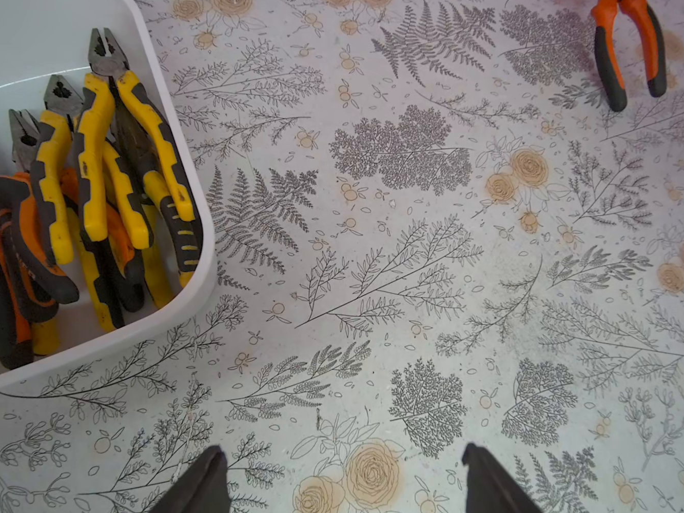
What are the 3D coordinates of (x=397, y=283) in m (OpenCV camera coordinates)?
(0.044, 0.021, 0.271)

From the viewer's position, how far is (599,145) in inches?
12.97

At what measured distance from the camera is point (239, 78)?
31.6 cm

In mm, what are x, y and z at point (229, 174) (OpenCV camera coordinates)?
(-91, -62, 287)

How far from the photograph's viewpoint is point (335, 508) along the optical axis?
0.726ft

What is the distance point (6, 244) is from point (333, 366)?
0.687 ft

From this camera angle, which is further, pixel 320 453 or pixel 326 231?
pixel 326 231

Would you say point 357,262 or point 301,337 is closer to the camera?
point 301,337

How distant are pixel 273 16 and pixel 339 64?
0.080m

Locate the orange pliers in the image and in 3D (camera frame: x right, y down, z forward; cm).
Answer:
(600,52), at (25.9, -19.0, 33.6)

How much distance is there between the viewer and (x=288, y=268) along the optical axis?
26.8 centimetres

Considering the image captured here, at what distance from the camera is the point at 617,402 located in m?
0.256

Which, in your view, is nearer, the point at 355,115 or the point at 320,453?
the point at 320,453

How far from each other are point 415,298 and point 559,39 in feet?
1.060

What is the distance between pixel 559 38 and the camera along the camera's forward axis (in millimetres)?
368

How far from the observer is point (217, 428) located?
23.1cm

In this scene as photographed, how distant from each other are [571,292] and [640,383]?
0.082 meters

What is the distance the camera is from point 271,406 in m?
0.238
